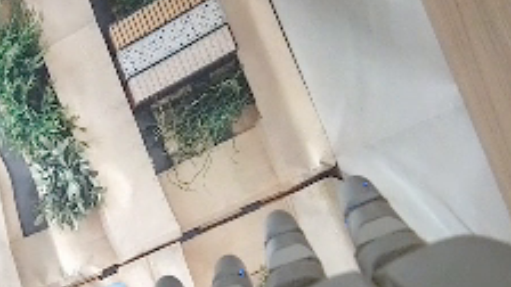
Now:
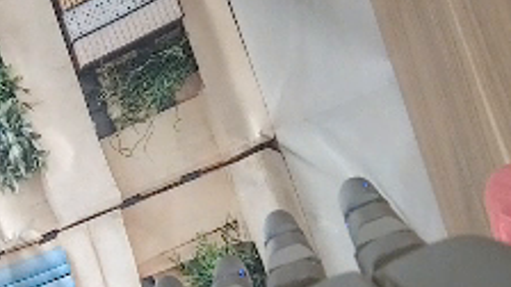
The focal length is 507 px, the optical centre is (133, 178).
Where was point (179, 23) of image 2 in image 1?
[233, 57]
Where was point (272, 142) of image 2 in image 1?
[334, 170]
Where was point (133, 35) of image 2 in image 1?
[187, 70]
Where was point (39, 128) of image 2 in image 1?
[96, 165]
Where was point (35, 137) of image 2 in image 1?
[92, 174]
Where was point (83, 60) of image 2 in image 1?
[138, 97]
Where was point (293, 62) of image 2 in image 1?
[352, 89]
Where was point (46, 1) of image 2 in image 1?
[100, 41]
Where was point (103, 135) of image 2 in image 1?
[160, 169]
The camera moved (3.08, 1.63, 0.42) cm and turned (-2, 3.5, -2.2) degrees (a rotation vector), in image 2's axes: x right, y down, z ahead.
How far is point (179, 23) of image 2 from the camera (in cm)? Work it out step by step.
Match in image 1: (233, 57)
Lens distortion: small, but non-square pixels can throw off triangulation
Depth ≈ 56.1 cm
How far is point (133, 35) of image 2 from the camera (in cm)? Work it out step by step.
Match in image 1: (187, 70)
Lens distortion: small, but non-square pixels can throw off triangulation
Depth ≈ 57.2 cm
